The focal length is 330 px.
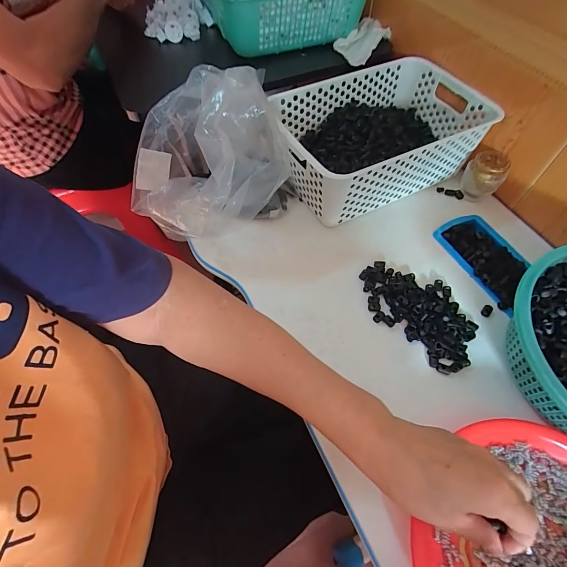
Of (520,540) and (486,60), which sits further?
(486,60)

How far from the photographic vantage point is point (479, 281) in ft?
1.520

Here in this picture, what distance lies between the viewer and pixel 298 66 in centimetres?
61.3

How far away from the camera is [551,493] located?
0.327 m

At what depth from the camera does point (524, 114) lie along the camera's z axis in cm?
50.6

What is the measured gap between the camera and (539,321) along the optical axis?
1.135 ft

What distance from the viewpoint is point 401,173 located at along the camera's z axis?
478 mm

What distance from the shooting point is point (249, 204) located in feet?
1.594

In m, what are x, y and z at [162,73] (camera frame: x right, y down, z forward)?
(-0.266, -0.460, 0.717)

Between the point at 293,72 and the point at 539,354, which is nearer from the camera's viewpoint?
the point at 539,354

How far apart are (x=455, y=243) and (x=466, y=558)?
1.260 ft

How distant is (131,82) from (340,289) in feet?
2.345

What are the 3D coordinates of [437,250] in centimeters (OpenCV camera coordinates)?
(23.4, -5.0, 49.8)

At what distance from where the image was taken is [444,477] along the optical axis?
8.99 inches

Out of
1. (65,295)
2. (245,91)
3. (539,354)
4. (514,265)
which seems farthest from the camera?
(514,265)

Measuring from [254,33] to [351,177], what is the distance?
1.245 ft

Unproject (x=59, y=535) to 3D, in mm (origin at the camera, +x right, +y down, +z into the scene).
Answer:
(-135, 152, 197)

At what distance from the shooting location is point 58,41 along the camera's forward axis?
1.652 feet

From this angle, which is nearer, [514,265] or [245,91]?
[245,91]

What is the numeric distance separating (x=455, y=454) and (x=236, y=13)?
68.8 centimetres

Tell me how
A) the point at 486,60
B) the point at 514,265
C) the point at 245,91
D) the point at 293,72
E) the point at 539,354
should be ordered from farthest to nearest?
the point at 486,60
the point at 293,72
the point at 514,265
the point at 245,91
the point at 539,354

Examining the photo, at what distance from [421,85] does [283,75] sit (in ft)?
0.862

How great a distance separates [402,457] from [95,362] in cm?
24.2
